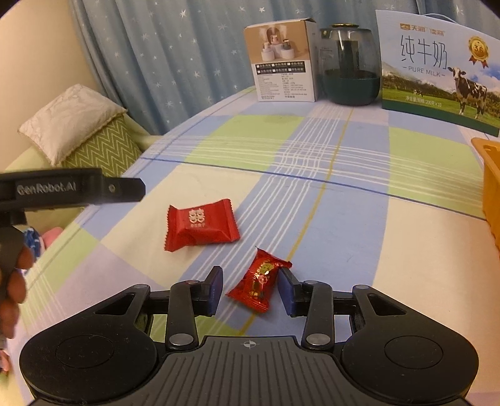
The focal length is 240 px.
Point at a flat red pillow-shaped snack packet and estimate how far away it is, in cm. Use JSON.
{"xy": [200, 228], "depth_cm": 20.7}
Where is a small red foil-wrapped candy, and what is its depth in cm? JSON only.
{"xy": [259, 281], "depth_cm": 16.3}
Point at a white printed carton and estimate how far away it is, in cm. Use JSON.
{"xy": [283, 62], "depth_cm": 40.8}
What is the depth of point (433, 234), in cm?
16.6
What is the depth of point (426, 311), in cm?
12.4
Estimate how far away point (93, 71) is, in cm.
96.6
